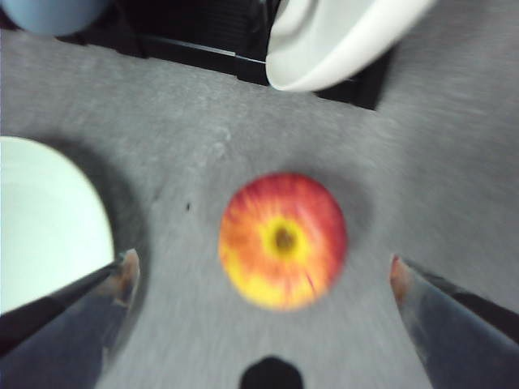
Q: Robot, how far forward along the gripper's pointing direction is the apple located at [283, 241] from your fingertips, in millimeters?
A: 44mm
